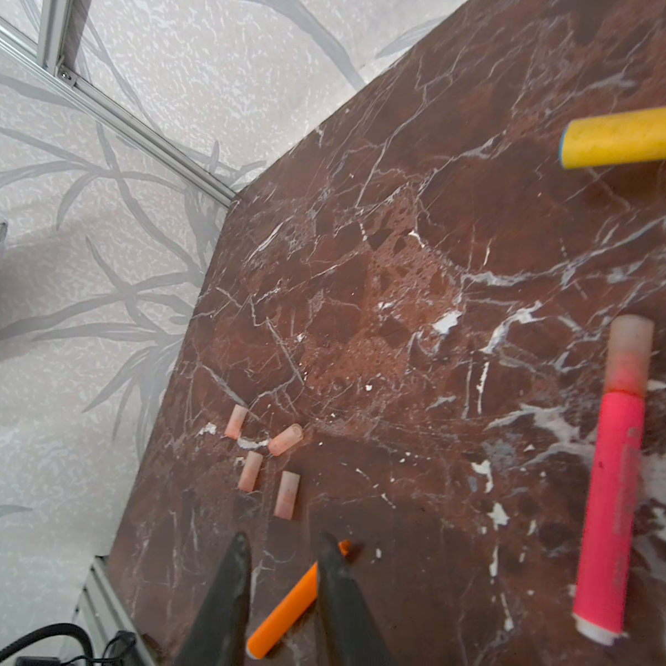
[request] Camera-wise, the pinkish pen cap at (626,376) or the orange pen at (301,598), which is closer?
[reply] the pinkish pen cap
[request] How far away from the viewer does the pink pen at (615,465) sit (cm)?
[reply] 16.7cm
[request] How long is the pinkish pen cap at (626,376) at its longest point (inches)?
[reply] 1.4in
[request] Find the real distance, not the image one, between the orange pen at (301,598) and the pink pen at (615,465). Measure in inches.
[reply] 8.3in
